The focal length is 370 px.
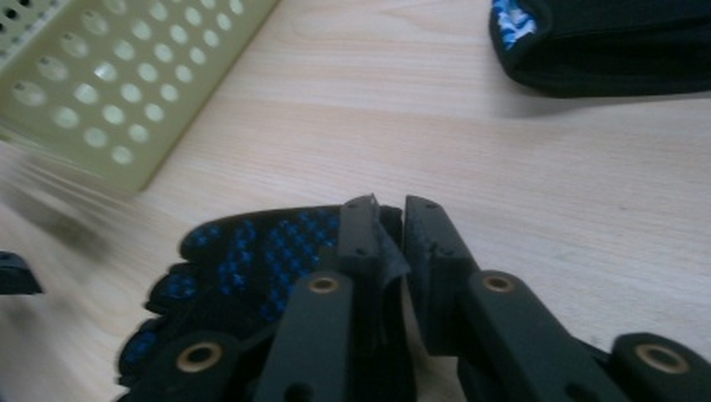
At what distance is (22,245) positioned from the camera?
0.777ft

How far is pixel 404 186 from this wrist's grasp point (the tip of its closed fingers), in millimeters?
31

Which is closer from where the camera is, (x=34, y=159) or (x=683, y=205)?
(x=683, y=205)

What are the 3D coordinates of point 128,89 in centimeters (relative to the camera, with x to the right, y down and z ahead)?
(-12.0, -5.9, 19.1)

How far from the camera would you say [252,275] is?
0.124 m

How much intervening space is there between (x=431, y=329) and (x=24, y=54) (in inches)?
7.70

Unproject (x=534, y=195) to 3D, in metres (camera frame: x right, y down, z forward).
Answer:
(0.058, -0.002, 0.118)

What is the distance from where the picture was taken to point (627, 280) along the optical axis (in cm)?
9.6

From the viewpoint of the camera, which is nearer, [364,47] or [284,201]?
[284,201]

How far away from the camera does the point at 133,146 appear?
200 millimetres

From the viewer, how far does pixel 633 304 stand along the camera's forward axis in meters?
0.093

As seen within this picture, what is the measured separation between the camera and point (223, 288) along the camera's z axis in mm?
128

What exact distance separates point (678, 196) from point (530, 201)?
37 mm

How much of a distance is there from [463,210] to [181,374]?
98mm

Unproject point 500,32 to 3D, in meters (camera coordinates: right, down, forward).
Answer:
(0.056, -0.065, 0.140)

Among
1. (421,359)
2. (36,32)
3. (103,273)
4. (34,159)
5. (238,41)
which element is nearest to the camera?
(421,359)

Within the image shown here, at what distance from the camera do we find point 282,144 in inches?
7.14

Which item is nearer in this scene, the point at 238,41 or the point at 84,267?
the point at 84,267

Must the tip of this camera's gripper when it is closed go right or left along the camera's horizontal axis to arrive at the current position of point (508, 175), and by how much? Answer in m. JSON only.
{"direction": "right", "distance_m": 0.044}

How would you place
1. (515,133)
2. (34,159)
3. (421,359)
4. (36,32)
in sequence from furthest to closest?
(34,159), (36,32), (515,133), (421,359)

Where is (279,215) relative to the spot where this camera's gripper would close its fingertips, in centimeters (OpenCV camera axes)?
(-3.7, -0.1, 2.5)

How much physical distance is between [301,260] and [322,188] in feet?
0.151

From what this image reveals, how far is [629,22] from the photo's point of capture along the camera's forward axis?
119 mm

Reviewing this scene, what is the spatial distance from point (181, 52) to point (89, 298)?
14.2 cm

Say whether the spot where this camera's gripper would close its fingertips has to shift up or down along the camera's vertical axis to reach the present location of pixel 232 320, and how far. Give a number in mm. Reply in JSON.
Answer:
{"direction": "down", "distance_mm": 30}

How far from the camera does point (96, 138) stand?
184 millimetres

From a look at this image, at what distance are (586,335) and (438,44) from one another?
13.7 cm
